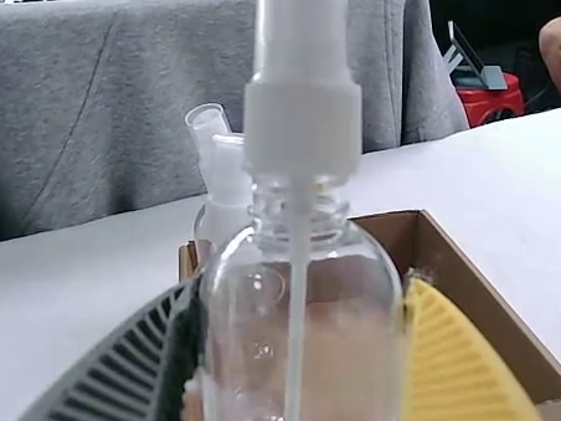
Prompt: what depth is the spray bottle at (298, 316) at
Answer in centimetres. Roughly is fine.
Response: About 11 centimetres.

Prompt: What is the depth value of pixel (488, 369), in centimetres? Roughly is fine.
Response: About 10 centimetres.

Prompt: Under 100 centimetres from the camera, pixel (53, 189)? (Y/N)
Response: Y.

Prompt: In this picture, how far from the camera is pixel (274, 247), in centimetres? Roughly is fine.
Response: About 11 centimetres.

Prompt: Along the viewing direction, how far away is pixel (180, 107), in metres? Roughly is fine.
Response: About 0.46 metres.

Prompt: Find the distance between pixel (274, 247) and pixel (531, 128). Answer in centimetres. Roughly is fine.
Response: About 49 centimetres.

